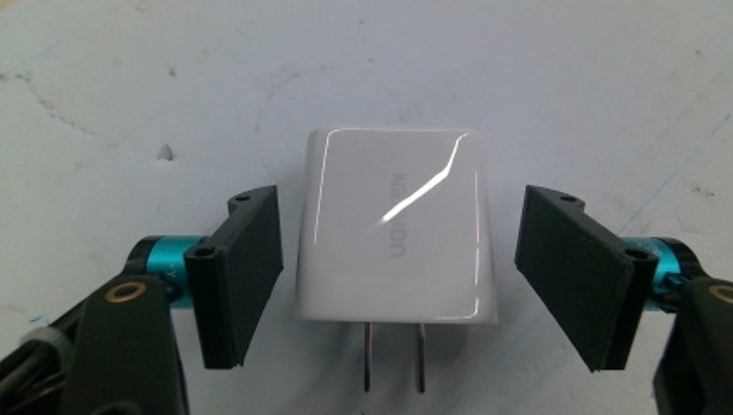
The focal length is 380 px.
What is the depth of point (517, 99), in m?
0.131
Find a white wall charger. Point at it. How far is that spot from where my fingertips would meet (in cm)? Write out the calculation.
Where the fingertips would meet: pixel (398, 232), depth ≈ 11.4 cm
White wall charger: pixel (395, 227), depth ≈ 9.0 cm
Ahead = object depth − fingertip depth = 9.0 − 11.4 = -2.4 cm
Right of the fingertips ≈ -0.3 cm
Down from the fingertips ≈ -0.3 cm
Total distance = √(ahead² + right² + down²) = √((-2.4)² + (-0.3)² + (-0.3)²) = 2.4 cm
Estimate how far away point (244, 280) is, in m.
0.072
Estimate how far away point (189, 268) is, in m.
0.064
